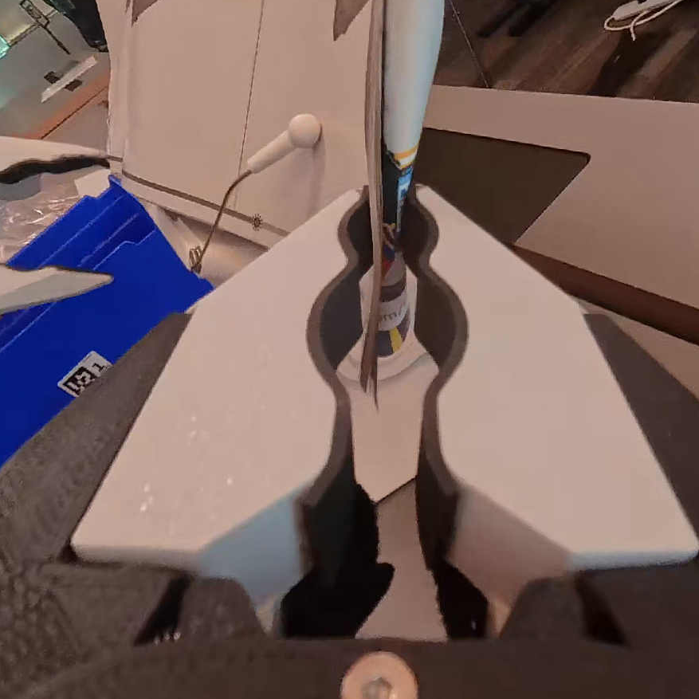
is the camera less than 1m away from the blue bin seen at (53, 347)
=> Yes
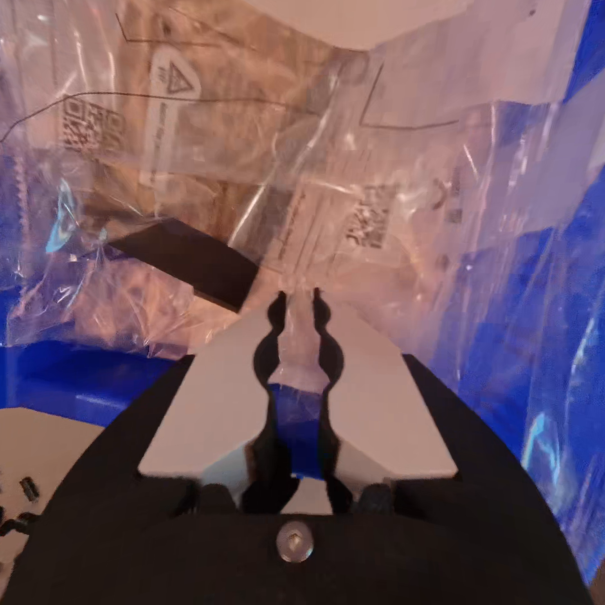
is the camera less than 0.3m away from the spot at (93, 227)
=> Yes
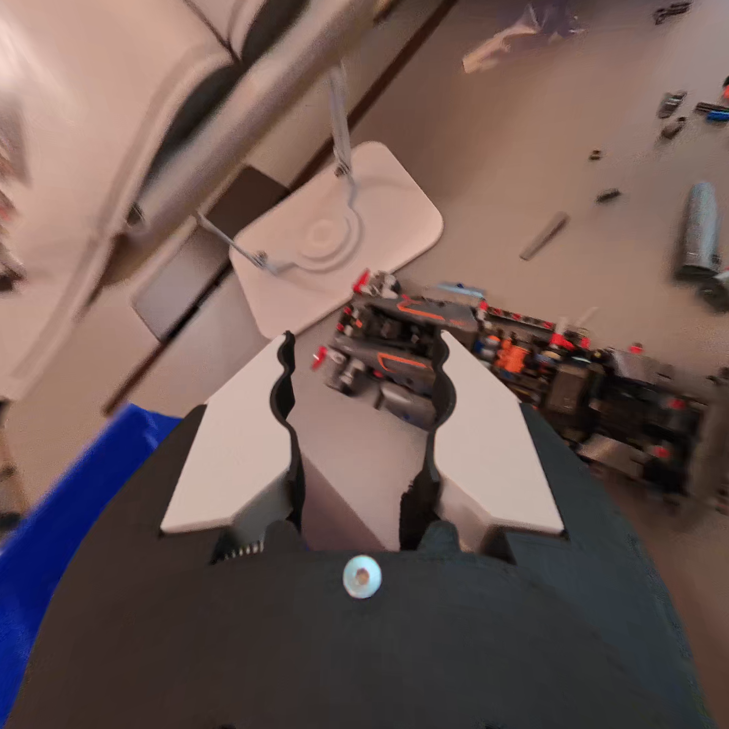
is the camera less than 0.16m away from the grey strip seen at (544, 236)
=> No
